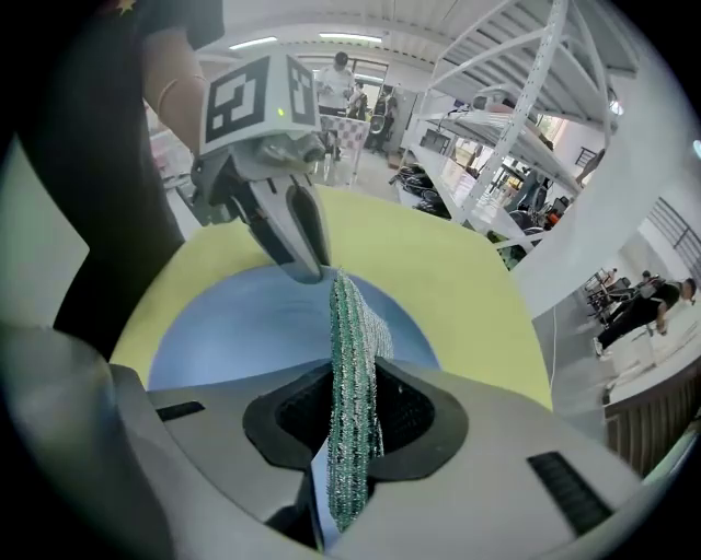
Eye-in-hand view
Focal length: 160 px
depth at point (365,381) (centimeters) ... 7.7
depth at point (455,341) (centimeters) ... 19.2
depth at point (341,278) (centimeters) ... 11.6
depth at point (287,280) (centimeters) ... 16.6
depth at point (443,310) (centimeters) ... 22.0
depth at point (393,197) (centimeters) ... 196.3
